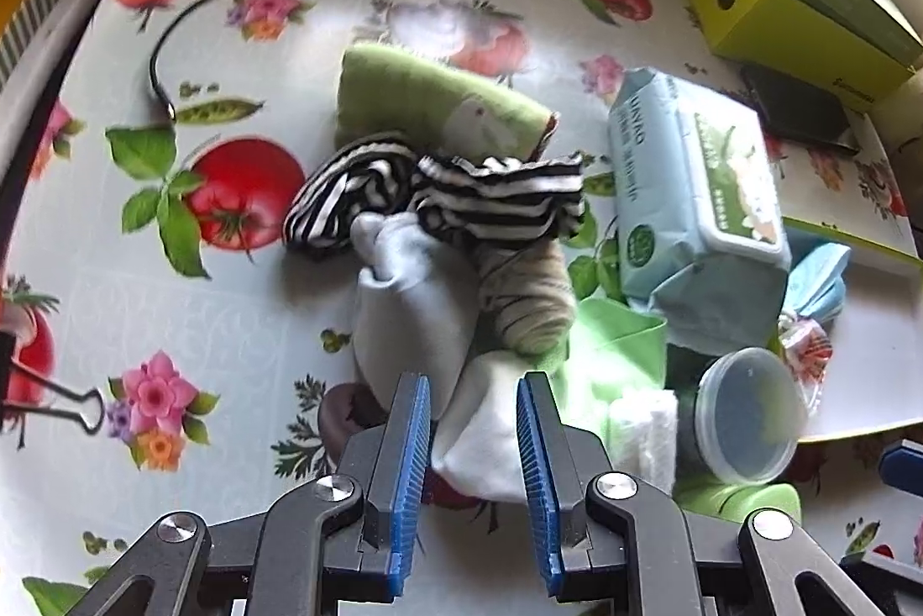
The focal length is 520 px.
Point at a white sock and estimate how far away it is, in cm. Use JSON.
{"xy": [417, 286], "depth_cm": 20.7}
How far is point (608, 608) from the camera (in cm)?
22.3
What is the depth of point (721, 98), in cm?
29.3
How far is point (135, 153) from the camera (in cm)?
24.2
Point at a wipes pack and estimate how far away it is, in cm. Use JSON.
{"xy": [706, 256], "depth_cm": 24.3}
